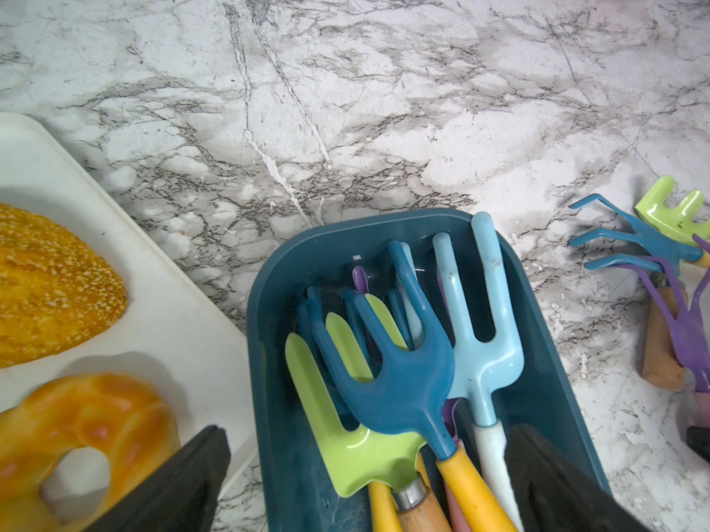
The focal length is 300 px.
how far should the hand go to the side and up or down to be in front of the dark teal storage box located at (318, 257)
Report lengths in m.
0.026m left and 0.013m up.
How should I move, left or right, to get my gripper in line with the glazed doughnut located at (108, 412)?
Left.
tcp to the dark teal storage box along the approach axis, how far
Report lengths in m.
0.104m.
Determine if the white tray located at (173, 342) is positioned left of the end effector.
Yes.
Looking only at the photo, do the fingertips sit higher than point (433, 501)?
Yes.
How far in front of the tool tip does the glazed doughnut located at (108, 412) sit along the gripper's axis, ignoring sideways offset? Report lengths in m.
0.049m.
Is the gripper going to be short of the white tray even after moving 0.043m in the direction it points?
Yes.
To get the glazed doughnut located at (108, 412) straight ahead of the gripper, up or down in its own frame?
Down.
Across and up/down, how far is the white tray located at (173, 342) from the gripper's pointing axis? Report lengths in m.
0.125m left and 0.041m down.
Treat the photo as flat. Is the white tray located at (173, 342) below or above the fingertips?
Above.
